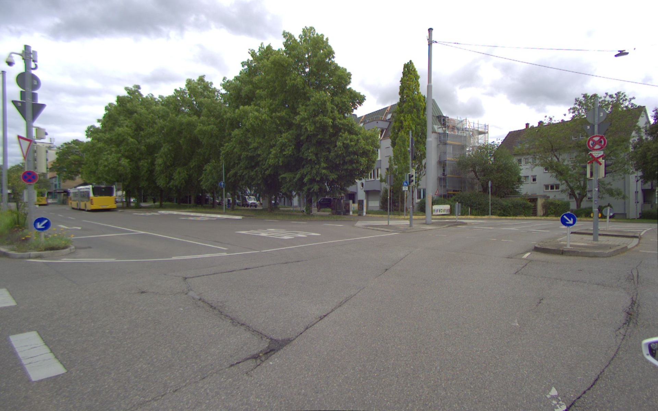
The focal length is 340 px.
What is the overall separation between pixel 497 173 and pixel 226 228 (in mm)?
31061

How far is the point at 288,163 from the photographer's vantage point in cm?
2654

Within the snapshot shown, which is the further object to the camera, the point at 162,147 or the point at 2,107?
the point at 162,147

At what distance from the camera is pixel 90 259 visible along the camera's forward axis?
341 inches

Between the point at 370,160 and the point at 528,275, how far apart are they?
59.1 feet

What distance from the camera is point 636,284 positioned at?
6.15 m

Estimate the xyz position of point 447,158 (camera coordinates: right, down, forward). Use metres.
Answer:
(14.40, -5.87, 41.80)

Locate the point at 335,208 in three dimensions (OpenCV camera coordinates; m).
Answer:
(0.43, 0.01, 34.37)

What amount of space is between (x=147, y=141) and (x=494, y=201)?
136ft

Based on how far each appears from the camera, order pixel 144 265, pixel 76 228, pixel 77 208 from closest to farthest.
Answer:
pixel 144 265 → pixel 76 228 → pixel 77 208

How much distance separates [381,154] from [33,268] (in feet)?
139

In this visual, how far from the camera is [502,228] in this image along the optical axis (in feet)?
55.4

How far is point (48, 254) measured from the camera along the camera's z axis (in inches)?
379

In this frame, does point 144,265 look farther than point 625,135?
No

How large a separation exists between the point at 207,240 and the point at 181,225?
8435 millimetres

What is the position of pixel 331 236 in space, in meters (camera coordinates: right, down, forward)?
(0.00, 1.13, 14.10)

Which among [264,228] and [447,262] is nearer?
[447,262]

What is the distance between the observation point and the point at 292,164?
1128 inches

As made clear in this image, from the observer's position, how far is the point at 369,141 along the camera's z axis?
2407cm

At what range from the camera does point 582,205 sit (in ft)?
138

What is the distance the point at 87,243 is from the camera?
11.7 meters

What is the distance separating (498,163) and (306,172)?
25746 mm

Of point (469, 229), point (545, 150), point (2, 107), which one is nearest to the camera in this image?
point (469, 229)
